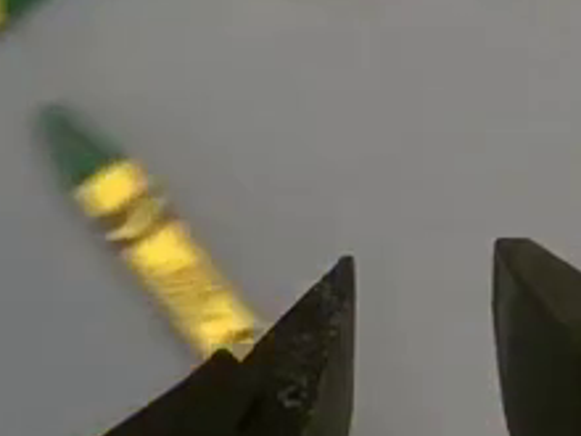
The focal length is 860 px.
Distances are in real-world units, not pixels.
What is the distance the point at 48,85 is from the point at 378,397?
0.075 m

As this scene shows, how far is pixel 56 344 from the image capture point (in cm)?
12.8

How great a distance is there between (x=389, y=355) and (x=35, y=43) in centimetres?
7.8

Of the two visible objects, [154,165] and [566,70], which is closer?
[154,165]

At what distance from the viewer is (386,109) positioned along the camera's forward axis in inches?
6.12

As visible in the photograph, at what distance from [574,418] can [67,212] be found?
81 millimetres

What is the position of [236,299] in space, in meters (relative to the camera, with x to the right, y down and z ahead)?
(-0.009, 0.013, 0.140)

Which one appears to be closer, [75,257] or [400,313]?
[75,257]

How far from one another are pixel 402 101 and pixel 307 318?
0.083 metres

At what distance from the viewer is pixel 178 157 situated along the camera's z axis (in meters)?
0.138

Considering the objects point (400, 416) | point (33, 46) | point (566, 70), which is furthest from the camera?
point (566, 70)

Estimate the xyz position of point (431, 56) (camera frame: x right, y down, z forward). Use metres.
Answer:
(0.027, -0.031, 0.161)

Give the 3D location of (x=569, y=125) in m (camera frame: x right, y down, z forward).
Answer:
(0.057, -0.019, 0.173)

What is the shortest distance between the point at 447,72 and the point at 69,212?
7.5 cm

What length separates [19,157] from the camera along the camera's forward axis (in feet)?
0.420

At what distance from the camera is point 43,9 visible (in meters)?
0.131

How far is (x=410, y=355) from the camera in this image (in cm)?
15.3

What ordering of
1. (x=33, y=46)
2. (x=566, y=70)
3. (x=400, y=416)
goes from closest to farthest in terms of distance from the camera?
(x=33, y=46) < (x=400, y=416) < (x=566, y=70)

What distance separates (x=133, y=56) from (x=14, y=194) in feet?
0.094

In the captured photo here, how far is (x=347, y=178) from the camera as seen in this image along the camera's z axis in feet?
0.495

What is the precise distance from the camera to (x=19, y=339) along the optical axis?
12.6 cm

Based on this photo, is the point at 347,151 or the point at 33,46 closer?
the point at 33,46

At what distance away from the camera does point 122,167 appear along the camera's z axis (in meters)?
0.129
